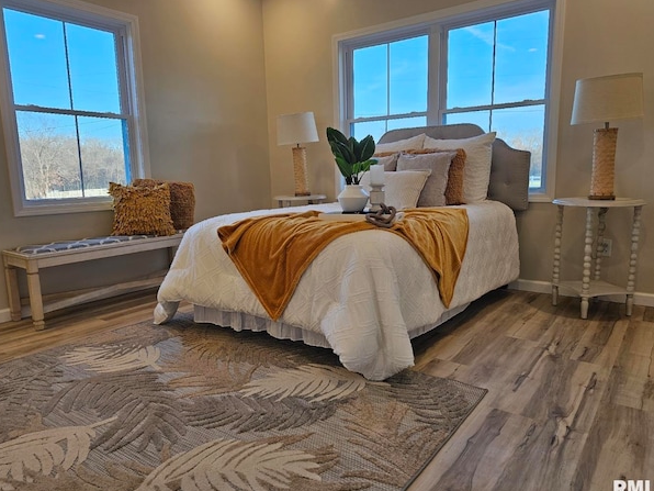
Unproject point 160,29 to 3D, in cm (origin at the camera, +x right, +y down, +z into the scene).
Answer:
(-145, -189, 388)

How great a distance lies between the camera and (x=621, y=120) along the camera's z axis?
8.68 ft

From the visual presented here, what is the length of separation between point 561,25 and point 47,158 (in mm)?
3852

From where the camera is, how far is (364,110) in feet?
14.3

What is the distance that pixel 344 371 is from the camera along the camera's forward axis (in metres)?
2.08

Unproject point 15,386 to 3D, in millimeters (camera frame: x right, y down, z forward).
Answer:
(-1419, 641, 2054)

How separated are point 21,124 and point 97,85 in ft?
2.25

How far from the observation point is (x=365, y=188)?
3.51 meters

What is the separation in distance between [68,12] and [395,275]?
3226 millimetres

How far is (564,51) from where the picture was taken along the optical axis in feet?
10.2

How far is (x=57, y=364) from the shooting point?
7.51 feet

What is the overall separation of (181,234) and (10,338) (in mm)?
1333

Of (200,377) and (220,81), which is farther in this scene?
(220,81)

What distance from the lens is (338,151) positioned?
2.47m

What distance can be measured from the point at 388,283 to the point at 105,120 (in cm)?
295

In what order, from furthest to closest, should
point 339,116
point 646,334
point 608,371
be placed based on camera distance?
point 339,116 → point 646,334 → point 608,371

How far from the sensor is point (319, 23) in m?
4.37

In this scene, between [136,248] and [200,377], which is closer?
[200,377]

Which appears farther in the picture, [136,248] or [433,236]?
[136,248]

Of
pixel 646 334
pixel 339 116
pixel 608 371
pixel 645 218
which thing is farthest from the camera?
pixel 339 116

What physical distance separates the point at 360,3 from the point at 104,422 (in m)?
3.92

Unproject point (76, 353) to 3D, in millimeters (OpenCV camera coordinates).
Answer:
(-1360, 584, 2433)

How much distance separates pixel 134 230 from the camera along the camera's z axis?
11.2 ft
